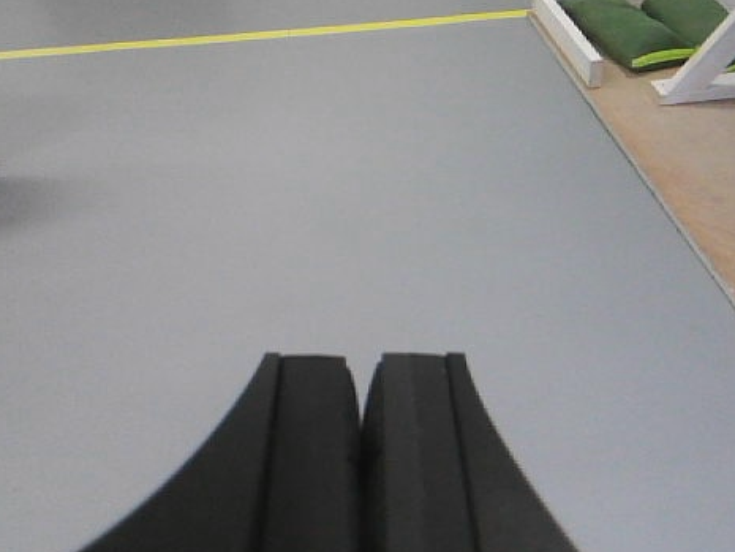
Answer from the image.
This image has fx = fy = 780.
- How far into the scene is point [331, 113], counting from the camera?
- around 6.6 feet
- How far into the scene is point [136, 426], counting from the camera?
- around 4.2 feet
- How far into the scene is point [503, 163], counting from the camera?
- around 5.8 feet
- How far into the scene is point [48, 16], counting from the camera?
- around 8.7 feet
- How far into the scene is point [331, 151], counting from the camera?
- around 6.1 feet
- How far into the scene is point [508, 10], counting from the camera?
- around 8.1 feet
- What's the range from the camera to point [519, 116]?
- around 6.4 feet
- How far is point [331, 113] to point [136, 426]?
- around 3.4 feet
